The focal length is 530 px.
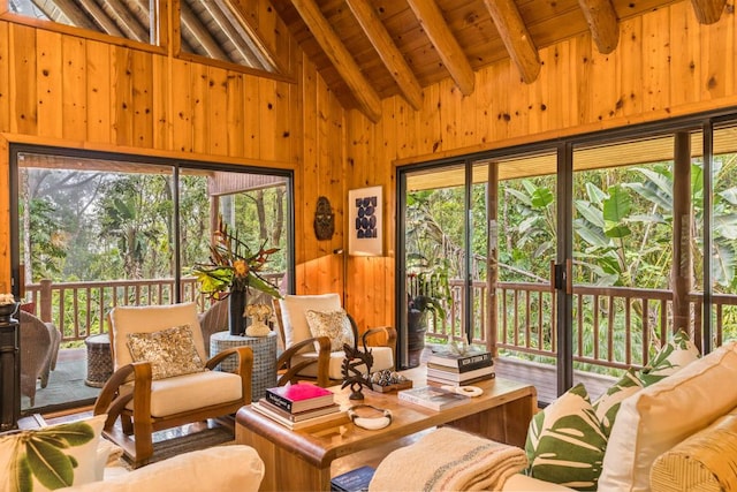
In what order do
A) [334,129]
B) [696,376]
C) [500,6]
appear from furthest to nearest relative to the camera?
1. [334,129]
2. [500,6]
3. [696,376]

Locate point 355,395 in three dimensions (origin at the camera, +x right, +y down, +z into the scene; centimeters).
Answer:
(-7, 78, 276)

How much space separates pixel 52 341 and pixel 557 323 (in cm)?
405

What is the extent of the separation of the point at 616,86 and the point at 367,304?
3.27m

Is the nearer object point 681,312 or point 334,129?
point 681,312

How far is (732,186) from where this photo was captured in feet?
10.7

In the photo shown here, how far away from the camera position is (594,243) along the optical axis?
12.8ft

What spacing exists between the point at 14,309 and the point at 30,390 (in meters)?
0.94

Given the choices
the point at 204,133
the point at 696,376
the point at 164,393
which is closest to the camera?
the point at 696,376

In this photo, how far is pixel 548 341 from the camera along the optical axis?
4.62 meters

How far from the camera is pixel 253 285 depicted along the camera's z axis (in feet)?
14.4

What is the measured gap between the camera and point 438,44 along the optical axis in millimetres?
4367

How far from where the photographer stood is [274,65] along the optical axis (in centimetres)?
549

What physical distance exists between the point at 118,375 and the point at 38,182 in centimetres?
204

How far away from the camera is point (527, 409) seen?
3.01m

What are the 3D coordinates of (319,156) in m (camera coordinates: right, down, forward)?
(-0.54, -0.99, 5.82)

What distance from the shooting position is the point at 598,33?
12.0 feet

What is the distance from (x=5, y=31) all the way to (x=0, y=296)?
2.07 m

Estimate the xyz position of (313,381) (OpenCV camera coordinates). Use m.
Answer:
(-0.43, 1.06, 4.12)

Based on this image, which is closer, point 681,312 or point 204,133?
point 681,312

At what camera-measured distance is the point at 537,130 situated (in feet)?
13.8

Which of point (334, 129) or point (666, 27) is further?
point (334, 129)

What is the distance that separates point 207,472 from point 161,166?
4.19 meters
